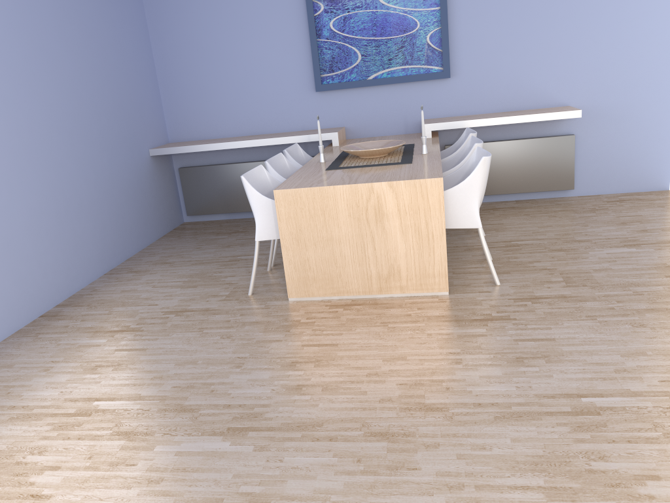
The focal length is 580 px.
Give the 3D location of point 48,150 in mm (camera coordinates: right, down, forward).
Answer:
(-2015, -707, 4084)

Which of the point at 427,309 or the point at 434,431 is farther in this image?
the point at 427,309

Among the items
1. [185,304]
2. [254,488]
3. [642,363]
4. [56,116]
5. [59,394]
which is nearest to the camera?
[254,488]

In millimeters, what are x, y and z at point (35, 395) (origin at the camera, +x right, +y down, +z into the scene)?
(-1472, 705, 2847)

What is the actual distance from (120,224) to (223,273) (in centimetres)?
121

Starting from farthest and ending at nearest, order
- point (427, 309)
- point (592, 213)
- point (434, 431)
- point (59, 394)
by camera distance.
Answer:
point (592, 213) > point (427, 309) > point (59, 394) > point (434, 431)

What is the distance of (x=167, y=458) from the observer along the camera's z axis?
2.24 metres

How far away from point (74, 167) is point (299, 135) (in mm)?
1925

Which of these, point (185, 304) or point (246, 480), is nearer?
point (246, 480)

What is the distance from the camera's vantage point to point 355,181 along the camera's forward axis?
346 cm

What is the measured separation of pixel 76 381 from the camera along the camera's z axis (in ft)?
9.65

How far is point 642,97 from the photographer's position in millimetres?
5136

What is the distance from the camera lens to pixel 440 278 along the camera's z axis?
3486 millimetres

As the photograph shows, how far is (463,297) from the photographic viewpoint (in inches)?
136

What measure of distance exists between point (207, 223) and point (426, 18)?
2.91m

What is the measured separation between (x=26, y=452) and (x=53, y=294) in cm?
188

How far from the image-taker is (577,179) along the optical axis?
5.44 meters

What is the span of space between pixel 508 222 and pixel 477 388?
267 cm

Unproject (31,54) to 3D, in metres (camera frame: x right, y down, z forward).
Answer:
(-2.07, -1.34, 3.96)

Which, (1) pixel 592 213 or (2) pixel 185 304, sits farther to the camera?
(1) pixel 592 213

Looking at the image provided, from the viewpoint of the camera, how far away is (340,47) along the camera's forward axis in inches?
210

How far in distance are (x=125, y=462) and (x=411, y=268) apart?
1.92m

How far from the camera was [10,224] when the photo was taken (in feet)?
12.1
